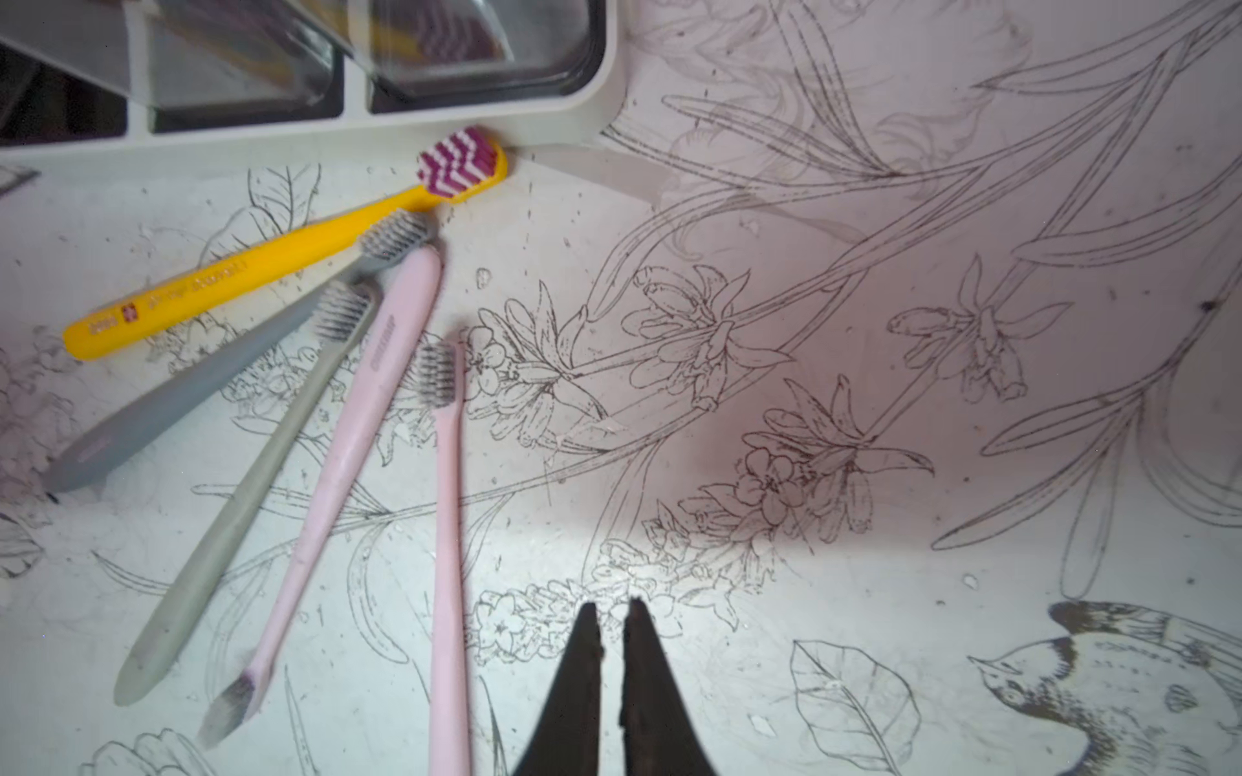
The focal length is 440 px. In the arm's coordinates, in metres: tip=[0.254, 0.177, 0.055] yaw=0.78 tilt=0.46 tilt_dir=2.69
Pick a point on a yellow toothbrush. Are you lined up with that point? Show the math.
Yellow toothbrush: pixel (463, 165)
Spot straight below the gripper: (612, 629)
Offset right in the image ≈ -0.051 m
Offset up in the image ≈ 0.109 m
Image right, in the arm's axes = (cos(yaw), sin(yaw)) = (cos(0.78), sin(0.78)) = (0.711, 0.703)
Image up, in the arm's axes = (-sin(yaw), cos(yaw)) = (-0.703, 0.711)
Move = offset right × image right + offset up × image up = -0.051 × (0.711, 0.703) + 0.109 × (-0.703, 0.711) = (-0.113, 0.042) m
Goal = tip + move = (0.254, 0.177) + (-0.113, 0.042) = (0.141, 0.219) m
Length of the move = √((-0.113)² + 0.042²) = 0.121 m
Lined up (within 0.02 m)? 0.121 ≥ 0.02, so no
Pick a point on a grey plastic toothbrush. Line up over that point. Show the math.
Grey plastic toothbrush: pixel (347, 308)
Spot straight below the gripper: (612, 629)
Offset right in the image ≈ -0.097 m
Offset up in the image ≈ 0.071 m
Image right, in the arm's axes = (cos(yaw), sin(yaw)) = (cos(0.78), sin(0.78)) = (0.711, 0.703)
Image up, in the arm's axes = (-sin(yaw), cos(yaw)) = (-0.703, 0.711)
Move = offset right × image right + offset up × image up = -0.097 × (0.711, 0.703) + 0.071 × (-0.703, 0.711) = (-0.119, -0.018) m
Goal = tip + move = (0.254, 0.177) + (-0.119, -0.018) = (0.135, 0.159) m
Length of the move = √((-0.119)² + (-0.018)²) = 0.120 m
Lined up already (within 0.02 m)? 0.120 ≥ 0.02, so no
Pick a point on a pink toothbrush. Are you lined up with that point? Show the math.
Pink toothbrush: pixel (403, 313)
Spot straight below the gripper: (612, 629)
Offset right in the image ≈ -0.080 m
Offset up in the image ≈ 0.070 m
Image right, in the arm's axes = (cos(yaw), sin(yaw)) = (cos(0.78), sin(0.78)) = (0.711, 0.703)
Image up, in the arm's axes = (-sin(yaw), cos(yaw)) = (-0.703, 0.711)
Move = offset right × image right + offset up × image up = -0.080 × (0.711, 0.703) + 0.070 × (-0.703, 0.711) = (-0.106, -0.006) m
Goal = tip + move = (0.254, 0.177) + (-0.106, -0.006) = (0.148, 0.171) m
Length of the move = √((-0.106)² + (-0.006)²) = 0.106 m
Lined up (within 0.02 m)? 0.106 ≥ 0.02, so no
